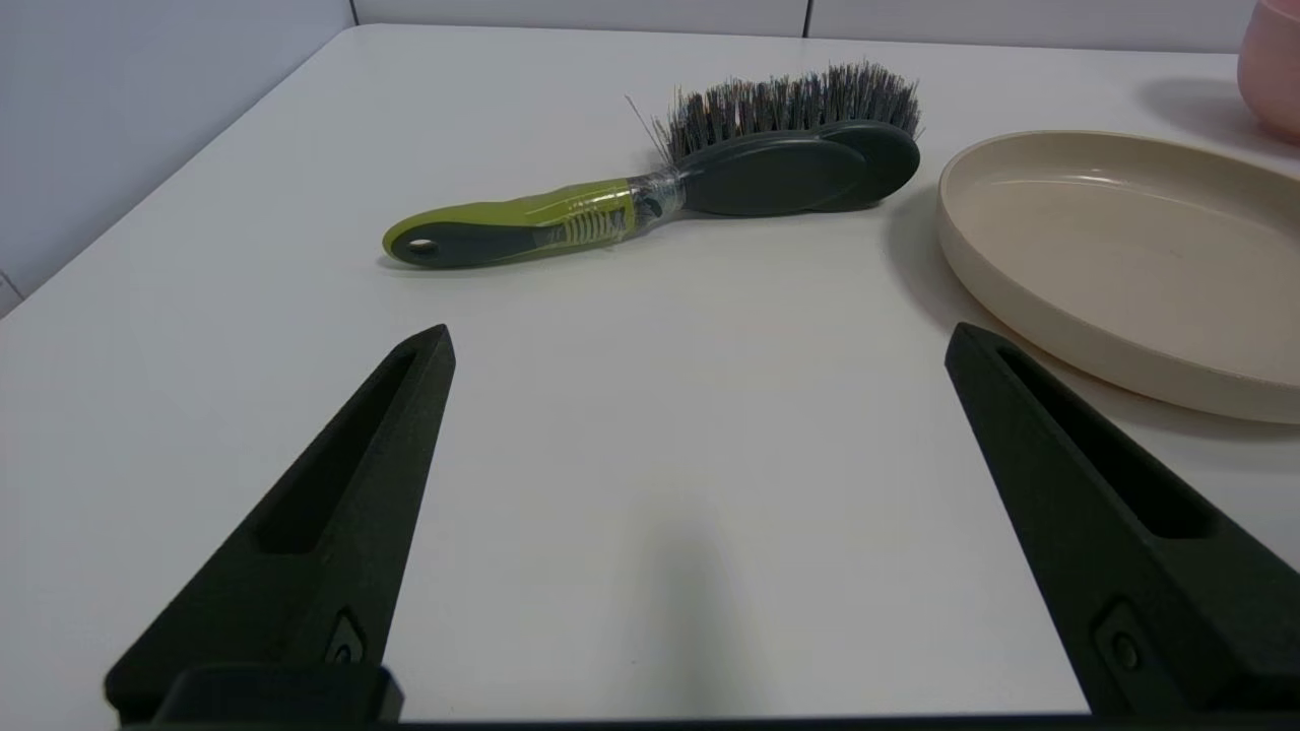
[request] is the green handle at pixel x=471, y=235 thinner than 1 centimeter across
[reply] no
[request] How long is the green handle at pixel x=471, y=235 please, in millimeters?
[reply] Roughly 116 millimeters.
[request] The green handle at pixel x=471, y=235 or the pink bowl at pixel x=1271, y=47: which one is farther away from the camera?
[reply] I'd go with the pink bowl.
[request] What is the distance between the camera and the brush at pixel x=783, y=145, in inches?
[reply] Somewhere near 12.8 inches.
